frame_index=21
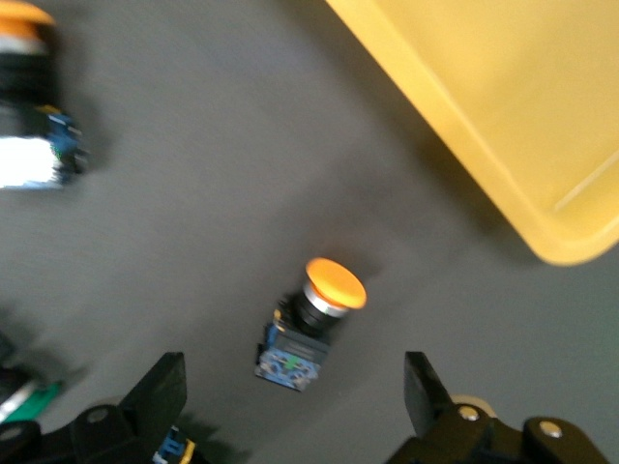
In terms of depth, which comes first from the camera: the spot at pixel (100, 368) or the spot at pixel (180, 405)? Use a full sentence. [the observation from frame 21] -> Of the spot at pixel (100, 368) and the spot at pixel (180, 405), the lower depth value goes to the spot at pixel (180, 405).
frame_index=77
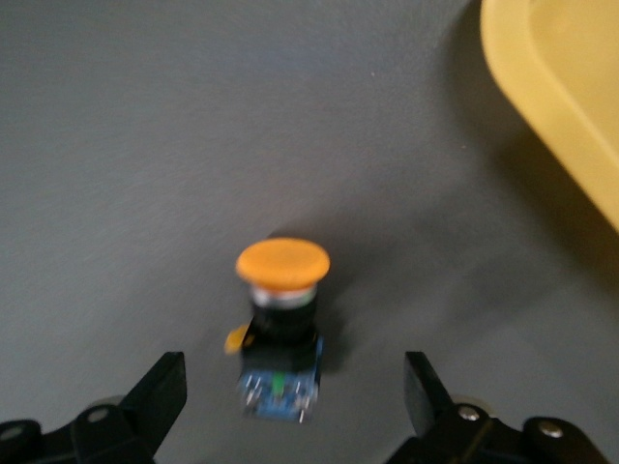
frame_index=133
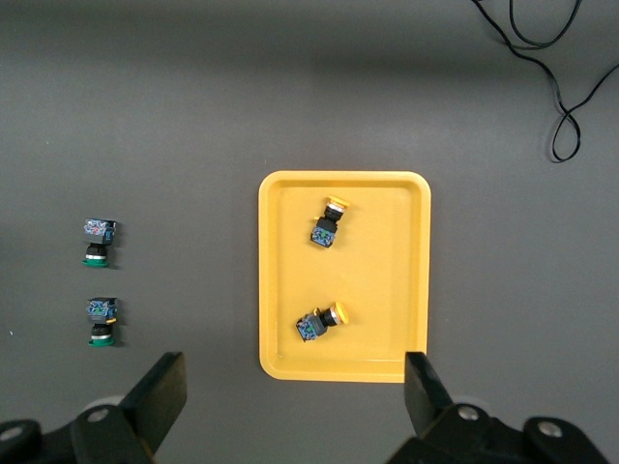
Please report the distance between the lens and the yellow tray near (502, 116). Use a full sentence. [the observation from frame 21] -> From the look of it, the yellow tray near (502, 116) is 21.4 centimetres from the camera.
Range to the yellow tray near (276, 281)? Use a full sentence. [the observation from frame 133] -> The range from the camera to the yellow tray near (276, 281) is 61.3 centimetres.
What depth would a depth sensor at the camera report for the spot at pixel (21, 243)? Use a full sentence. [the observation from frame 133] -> The distance from the camera to the spot at pixel (21, 243) comes out to 64.0 centimetres.
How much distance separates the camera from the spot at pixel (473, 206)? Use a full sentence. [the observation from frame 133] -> The camera is separated from the spot at pixel (473, 206) by 59.2 centimetres.
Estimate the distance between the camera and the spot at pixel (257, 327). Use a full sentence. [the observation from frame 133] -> The camera is separated from the spot at pixel (257, 327) by 62.7 centimetres.
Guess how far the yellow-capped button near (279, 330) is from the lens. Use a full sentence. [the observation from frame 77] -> Seen from the camera, the yellow-capped button near (279, 330) lies at a depth of 15.1 centimetres.
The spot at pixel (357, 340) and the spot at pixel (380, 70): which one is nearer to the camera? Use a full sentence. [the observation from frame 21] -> The nearer to the camera, of the spot at pixel (357, 340) and the spot at pixel (380, 70), is the spot at pixel (380, 70).
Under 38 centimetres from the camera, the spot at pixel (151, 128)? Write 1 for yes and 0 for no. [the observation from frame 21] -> 1
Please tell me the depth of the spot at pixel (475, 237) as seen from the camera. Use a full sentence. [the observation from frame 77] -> The distance from the camera to the spot at pixel (475, 237) is 16.9 centimetres.
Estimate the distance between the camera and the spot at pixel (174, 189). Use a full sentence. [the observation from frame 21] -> Measured from the camera, the spot at pixel (174, 189) is 20.8 centimetres away.
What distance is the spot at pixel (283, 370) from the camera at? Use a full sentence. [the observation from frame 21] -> The estimated depth of the spot at pixel (283, 370) from the camera is 21.1 centimetres.
